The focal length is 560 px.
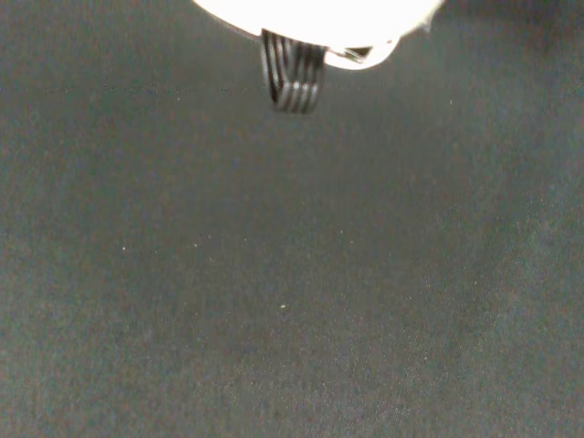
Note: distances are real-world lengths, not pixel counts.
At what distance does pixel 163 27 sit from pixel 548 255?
7.31 inches

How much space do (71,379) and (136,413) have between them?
0.031 metres

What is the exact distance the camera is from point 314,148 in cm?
23.2

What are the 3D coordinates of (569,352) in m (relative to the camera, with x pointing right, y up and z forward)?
(0.105, -0.051, 0.215)

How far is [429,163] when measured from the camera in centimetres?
22.8

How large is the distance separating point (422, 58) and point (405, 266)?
8.7cm

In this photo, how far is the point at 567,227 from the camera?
22.0 centimetres

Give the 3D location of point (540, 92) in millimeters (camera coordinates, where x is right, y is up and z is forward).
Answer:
(99, 52, 227)

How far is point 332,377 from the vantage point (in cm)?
22.1

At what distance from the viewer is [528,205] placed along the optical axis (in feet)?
0.730

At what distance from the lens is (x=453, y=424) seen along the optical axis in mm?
215

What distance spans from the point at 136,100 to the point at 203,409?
5.20 inches

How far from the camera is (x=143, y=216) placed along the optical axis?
23.5 cm

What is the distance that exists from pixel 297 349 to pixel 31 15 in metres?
0.187

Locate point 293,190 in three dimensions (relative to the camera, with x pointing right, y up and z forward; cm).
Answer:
(-0.1, 1.2, 23.1)

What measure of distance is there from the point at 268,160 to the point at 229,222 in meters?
0.031

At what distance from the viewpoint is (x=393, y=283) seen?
0.223 m

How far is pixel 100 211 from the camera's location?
237 millimetres
